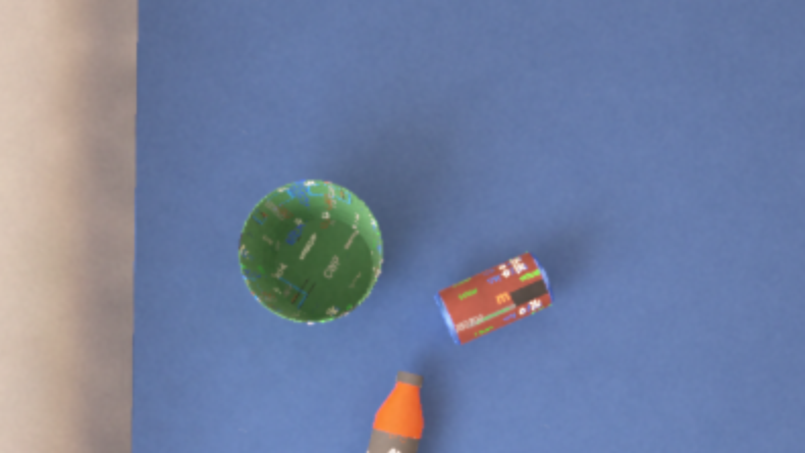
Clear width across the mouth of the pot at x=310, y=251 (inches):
5.9 inches
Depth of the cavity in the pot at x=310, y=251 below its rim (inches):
4.6 inches
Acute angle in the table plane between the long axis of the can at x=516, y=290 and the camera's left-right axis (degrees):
23 degrees
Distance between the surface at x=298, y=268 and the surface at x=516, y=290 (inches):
10.2 inches
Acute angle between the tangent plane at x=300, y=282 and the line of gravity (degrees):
90 degrees
